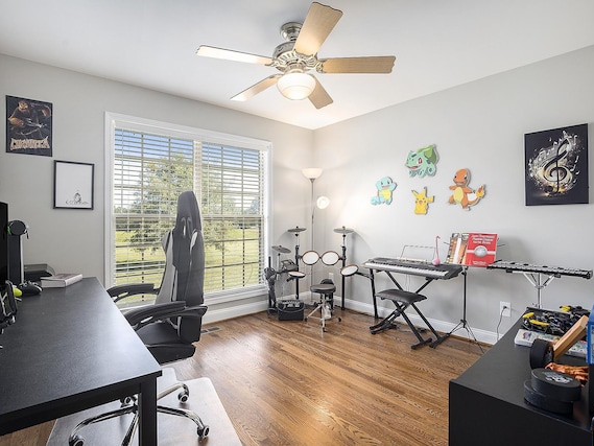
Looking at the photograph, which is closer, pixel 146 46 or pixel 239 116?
pixel 146 46

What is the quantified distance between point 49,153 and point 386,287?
371 centimetres

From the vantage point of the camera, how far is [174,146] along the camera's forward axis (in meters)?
3.60

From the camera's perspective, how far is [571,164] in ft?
8.64

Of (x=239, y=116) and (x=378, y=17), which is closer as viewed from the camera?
(x=378, y=17)

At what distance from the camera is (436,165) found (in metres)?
3.49

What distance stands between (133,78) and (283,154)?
2024mm

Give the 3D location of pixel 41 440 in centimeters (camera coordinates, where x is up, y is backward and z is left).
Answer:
(-120, -181, 142)

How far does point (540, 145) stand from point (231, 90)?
9.66 ft

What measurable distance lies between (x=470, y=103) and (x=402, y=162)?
2.93 ft

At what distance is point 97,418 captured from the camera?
5.91 feet

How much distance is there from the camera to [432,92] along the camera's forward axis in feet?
11.4

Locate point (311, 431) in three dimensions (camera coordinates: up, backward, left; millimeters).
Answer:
(-1215, -1891, -86)

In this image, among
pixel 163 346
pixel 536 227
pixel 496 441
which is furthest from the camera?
pixel 536 227

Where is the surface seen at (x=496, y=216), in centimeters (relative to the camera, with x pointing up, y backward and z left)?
(6, -308, -190)

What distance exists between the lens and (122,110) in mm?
3217

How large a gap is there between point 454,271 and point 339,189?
6.52 ft

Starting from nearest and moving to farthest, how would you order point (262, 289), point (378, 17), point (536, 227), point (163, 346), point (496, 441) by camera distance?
point (496, 441), point (163, 346), point (378, 17), point (536, 227), point (262, 289)

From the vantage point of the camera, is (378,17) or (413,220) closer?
(378,17)

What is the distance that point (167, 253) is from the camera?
7.26 feet

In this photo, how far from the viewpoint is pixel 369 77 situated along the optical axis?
3100mm

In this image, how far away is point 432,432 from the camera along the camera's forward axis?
187cm

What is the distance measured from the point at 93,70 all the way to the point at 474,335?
14.4 ft
